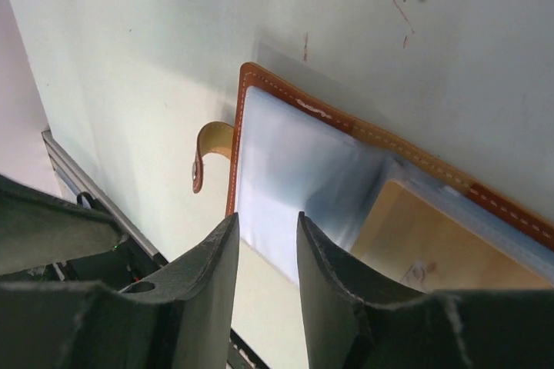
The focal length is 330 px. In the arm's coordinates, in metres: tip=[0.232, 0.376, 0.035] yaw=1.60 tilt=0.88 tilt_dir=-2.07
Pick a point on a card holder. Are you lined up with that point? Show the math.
Card holder: at (429, 227)
Going straight down, the gripper lands at: (284, 212)
Error right in the image ≈ 0.063 m
Error up in the image ≈ 0.023 m, after correcting for the viewing angle (in raw pixels, the point is below the landing spot)
Image right, in the arm's axes = (cos(yaw), sin(yaw)) = (cos(1.60), sin(1.60)) = (-0.029, 1.000)
Image up, in the arm's axes = (-sin(yaw), cos(yaw)) = (-1.000, -0.029)
Move = error right × image right + error up × image up = 0.063 × (-0.029, 1.000) + 0.023 × (-1.000, -0.029) = (-0.025, 0.062) m
Target = tip + move = (0.232, 0.376) + (-0.025, 0.062) = (0.207, 0.438) m
Length of the move = √((-0.025)² + 0.062²) = 0.067 m
Lined up (within 0.02 m)? 0.067 ≥ 0.02, so no
